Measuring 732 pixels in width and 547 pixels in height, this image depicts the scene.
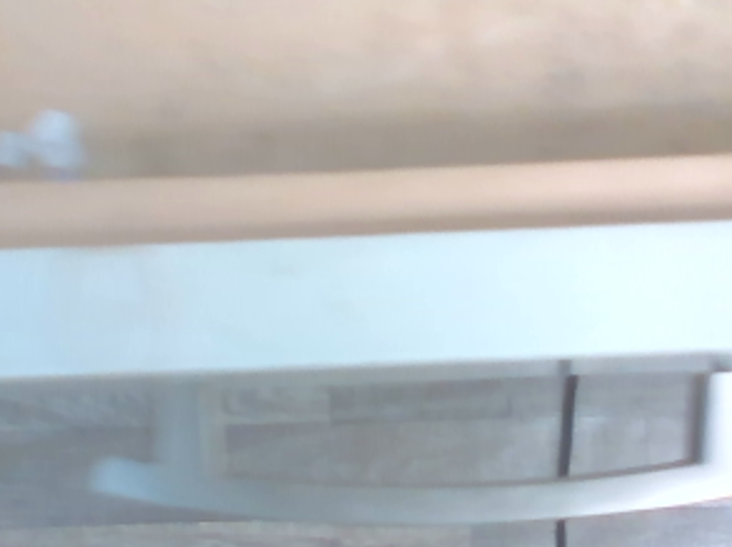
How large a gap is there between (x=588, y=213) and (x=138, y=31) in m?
0.133

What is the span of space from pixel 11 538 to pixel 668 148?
77.5 centimetres

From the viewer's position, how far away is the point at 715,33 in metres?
0.340

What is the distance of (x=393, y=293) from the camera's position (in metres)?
0.221

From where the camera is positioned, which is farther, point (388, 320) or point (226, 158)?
point (226, 158)

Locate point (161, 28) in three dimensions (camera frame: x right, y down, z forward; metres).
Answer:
(-0.045, -0.053, 0.332)

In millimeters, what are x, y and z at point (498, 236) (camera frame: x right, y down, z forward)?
(19, -5, 223)

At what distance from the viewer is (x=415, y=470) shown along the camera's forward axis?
1.038 meters

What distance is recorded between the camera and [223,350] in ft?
0.716

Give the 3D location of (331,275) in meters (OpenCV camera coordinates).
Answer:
(-0.005, 0.000, 0.220)

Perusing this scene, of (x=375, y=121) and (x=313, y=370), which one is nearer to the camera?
(x=313, y=370)

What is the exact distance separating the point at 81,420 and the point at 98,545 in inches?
3.41

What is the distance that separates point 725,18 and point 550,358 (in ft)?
0.478

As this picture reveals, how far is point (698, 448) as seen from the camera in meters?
0.280

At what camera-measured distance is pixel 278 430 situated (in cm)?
103.6

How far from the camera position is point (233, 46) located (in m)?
0.333

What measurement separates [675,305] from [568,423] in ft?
2.748

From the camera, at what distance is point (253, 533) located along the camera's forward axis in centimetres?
102.8

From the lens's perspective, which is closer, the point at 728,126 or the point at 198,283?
the point at 198,283

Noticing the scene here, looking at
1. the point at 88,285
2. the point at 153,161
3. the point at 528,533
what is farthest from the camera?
the point at 528,533

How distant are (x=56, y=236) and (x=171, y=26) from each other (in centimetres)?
11.0

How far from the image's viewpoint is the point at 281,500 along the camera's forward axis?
28.2cm

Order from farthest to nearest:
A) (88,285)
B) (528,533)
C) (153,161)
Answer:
(528,533) → (153,161) → (88,285)
